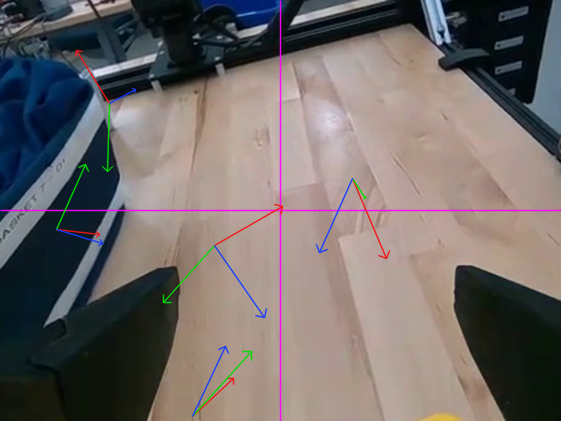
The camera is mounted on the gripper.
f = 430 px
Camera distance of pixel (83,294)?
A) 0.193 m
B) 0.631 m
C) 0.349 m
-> C
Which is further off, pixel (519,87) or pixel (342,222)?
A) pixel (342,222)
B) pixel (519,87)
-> B
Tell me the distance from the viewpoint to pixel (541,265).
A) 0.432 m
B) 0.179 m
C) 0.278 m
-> C
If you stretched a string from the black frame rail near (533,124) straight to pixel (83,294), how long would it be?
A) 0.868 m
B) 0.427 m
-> B
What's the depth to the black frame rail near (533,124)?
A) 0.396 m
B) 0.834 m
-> A
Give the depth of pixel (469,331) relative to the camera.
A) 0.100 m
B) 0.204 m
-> A
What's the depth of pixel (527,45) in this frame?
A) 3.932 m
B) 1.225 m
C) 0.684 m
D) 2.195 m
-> C
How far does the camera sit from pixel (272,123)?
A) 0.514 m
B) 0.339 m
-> A
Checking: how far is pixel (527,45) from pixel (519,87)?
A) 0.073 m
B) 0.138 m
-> A
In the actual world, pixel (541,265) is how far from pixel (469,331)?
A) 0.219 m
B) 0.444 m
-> A
